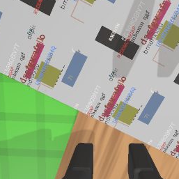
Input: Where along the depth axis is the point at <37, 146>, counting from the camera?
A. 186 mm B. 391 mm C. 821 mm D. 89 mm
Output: A
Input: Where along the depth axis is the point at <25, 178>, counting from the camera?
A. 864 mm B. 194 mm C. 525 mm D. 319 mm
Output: B
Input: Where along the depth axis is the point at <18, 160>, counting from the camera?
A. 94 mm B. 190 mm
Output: B
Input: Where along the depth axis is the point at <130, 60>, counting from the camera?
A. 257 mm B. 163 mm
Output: B
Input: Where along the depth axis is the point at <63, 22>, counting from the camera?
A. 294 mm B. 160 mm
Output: B
